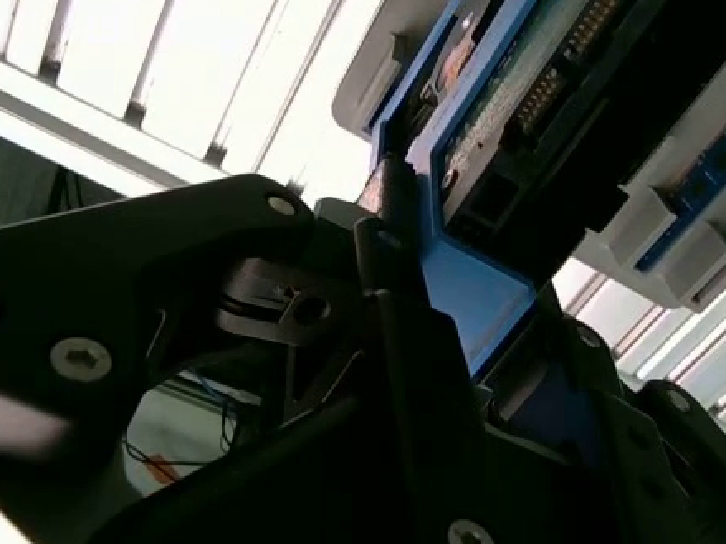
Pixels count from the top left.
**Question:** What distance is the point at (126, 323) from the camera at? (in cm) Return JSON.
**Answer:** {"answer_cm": 7.6}

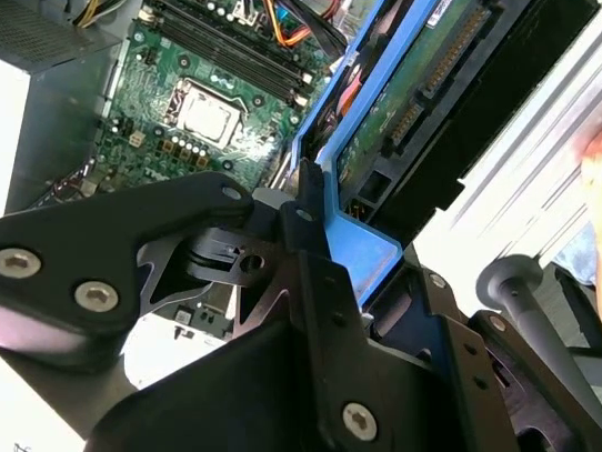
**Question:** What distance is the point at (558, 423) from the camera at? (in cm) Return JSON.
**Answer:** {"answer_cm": 9.0}

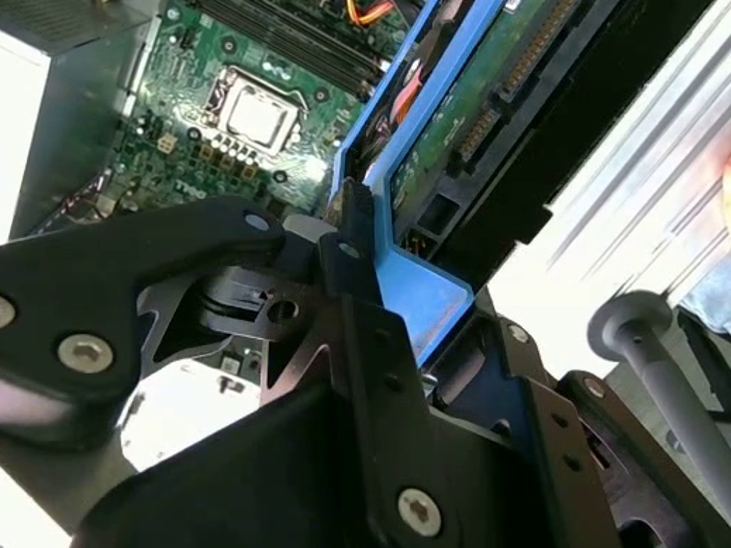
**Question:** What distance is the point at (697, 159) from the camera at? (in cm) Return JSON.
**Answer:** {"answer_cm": 46.5}

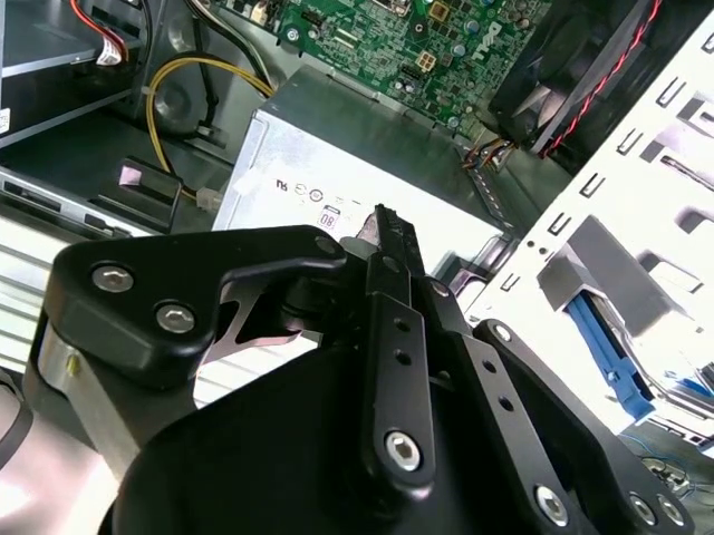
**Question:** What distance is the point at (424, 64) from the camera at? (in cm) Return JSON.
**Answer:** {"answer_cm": 30.3}

